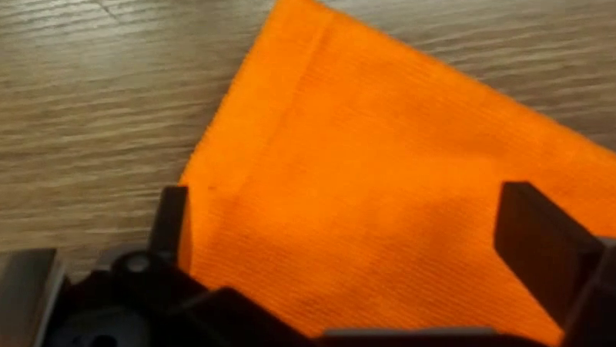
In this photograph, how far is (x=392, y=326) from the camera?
0.659 feet

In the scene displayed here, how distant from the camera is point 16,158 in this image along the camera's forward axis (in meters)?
0.205

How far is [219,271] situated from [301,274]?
0.029 m

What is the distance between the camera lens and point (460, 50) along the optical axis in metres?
0.202

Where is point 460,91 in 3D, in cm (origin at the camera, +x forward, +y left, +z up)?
(19.1, -5.0, 2.7)

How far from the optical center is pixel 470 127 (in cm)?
19.3

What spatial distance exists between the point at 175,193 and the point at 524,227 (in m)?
0.092

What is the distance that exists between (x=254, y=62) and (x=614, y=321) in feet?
0.431

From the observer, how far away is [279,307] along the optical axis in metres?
0.199

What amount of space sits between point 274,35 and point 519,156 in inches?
3.56

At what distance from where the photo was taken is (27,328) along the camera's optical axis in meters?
0.093

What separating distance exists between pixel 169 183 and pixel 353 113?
73 millimetres

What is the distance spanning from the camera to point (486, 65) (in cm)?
20.3

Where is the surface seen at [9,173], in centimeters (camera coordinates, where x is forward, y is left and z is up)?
(20.6, 11.4, 0.0)

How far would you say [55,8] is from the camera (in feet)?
0.654

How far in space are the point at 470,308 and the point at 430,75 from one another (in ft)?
0.258

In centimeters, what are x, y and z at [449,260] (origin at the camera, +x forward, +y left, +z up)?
(19.7, -4.7, -2.9)

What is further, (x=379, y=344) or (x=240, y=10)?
(x=240, y=10)

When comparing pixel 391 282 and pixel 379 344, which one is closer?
pixel 379 344

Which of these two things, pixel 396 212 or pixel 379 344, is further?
pixel 396 212

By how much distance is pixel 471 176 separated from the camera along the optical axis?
196 millimetres
